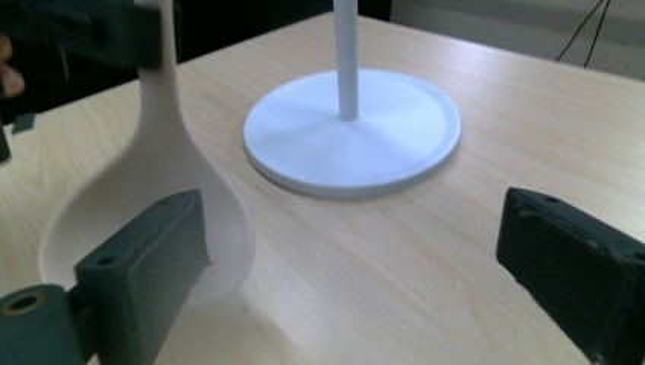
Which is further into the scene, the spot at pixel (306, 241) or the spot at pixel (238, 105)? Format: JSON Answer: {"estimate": "spot at pixel (238, 105)"}
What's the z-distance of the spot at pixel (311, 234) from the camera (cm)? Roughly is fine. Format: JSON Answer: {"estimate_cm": 23}
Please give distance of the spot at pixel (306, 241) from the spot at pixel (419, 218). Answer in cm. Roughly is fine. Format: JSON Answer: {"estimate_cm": 8}
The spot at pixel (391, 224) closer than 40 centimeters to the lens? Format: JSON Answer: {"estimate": true}
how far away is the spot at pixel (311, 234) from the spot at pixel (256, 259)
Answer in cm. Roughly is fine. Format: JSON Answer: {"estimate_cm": 4}
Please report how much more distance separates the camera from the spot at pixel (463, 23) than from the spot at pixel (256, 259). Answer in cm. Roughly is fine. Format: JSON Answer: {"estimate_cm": 115}
